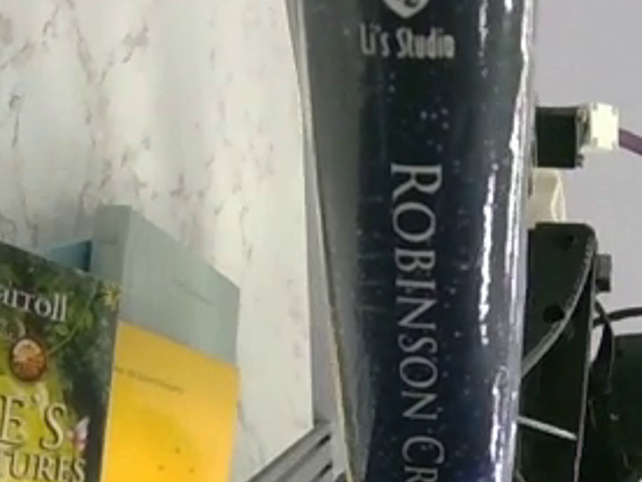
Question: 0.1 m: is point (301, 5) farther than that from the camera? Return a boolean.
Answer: False

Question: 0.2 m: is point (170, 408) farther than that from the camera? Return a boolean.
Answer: True

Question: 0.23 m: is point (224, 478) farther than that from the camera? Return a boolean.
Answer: True

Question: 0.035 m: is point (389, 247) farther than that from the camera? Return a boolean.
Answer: True

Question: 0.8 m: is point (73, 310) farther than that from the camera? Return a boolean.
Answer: False

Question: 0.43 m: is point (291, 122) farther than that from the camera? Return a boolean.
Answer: True

